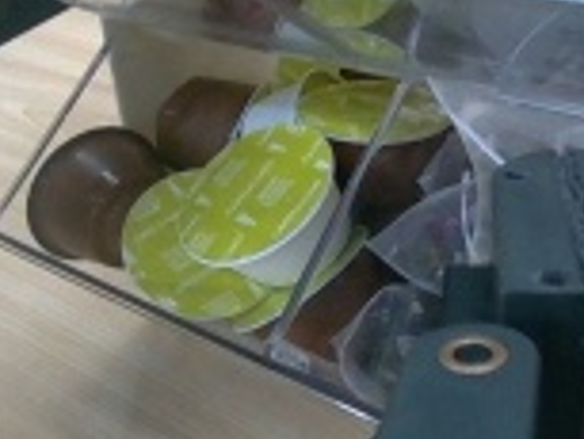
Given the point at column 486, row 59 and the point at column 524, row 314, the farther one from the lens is the point at column 486, row 59.
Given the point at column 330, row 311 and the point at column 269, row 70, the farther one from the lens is the point at column 269, row 70.
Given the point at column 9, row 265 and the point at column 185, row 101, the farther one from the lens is the point at column 9, row 265.
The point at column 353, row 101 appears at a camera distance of 28.4cm.
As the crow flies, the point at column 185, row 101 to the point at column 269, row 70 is 3.4cm.
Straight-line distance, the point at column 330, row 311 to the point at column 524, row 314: 18.4cm.
